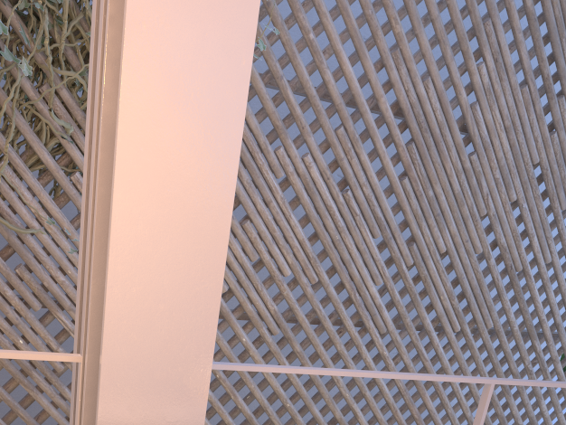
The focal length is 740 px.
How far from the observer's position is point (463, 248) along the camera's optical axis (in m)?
3.39

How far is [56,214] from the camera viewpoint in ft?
8.08

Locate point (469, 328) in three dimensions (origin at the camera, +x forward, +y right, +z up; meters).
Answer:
(3.56, 0.86, -0.50)

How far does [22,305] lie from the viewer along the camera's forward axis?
2411 mm

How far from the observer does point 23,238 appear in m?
2.41

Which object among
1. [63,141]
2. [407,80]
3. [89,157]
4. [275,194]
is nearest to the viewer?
[89,157]

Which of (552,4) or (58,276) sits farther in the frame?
(552,4)

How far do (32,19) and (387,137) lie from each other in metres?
1.37

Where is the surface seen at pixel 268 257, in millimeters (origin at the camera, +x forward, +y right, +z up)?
(2889, -49, -153)

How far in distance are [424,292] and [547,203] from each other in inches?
80.4

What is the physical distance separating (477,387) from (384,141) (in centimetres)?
127

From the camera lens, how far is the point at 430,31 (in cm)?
464

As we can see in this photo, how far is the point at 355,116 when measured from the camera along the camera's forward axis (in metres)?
3.10

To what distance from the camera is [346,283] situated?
122 inches

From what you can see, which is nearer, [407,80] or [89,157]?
[89,157]

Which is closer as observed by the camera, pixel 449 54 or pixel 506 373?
pixel 449 54

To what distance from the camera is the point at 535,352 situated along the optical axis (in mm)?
3763

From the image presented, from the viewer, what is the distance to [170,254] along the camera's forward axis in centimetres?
95

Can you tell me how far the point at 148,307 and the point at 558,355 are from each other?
333cm

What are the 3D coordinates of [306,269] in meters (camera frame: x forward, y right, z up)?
(2.98, 0.09, -0.20)

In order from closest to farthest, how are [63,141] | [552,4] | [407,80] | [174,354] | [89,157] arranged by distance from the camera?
[174,354] → [89,157] → [63,141] → [407,80] → [552,4]

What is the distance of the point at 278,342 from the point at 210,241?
2107 millimetres

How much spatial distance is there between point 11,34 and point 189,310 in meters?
1.68
